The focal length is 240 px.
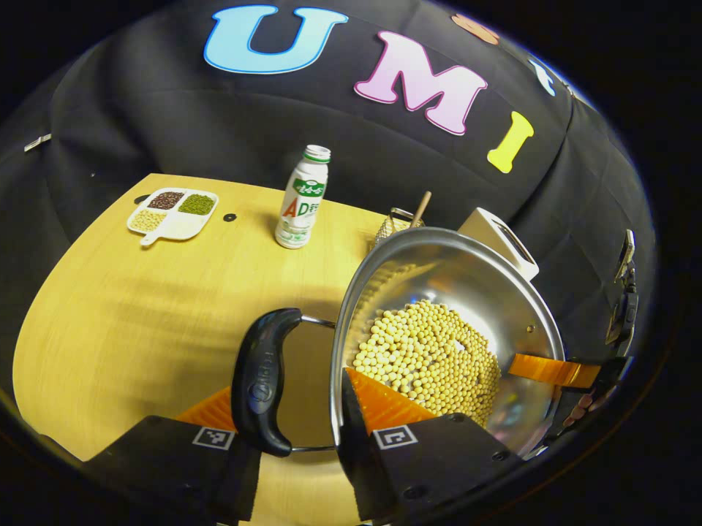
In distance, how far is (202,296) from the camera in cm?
27.5

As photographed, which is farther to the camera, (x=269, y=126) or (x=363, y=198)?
(x=363, y=198)

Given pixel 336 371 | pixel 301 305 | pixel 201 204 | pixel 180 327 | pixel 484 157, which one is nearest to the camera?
pixel 336 371

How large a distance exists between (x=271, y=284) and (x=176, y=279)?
0.149 metres

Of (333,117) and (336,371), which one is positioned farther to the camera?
(333,117)

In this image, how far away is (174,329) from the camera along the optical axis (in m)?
0.221

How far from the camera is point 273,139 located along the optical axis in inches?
19.55

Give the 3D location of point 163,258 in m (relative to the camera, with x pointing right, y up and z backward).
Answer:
(-0.294, 0.011, -0.284)

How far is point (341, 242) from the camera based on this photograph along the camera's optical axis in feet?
1.596

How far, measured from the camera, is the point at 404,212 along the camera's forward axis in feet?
1.561

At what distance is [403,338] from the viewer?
20.9cm

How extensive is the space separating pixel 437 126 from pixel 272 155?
47.7cm

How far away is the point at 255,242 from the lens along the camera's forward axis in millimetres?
395

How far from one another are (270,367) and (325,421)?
21.5 centimetres

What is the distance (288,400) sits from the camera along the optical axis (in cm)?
22.2

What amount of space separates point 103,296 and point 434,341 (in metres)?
0.435

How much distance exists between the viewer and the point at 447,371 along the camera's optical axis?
0.199 metres

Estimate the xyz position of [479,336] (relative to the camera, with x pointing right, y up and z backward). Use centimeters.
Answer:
(16.4, -9.9, -24.7)

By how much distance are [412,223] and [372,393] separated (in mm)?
416

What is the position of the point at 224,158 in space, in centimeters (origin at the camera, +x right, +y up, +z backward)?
(-31.6, 32.0, -49.5)

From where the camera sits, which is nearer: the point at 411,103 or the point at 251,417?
the point at 251,417

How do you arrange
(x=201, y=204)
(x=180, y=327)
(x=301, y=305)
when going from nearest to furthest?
1. (x=180, y=327)
2. (x=301, y=305)
3. (x=201, y=204)

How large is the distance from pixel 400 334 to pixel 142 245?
1.285ft
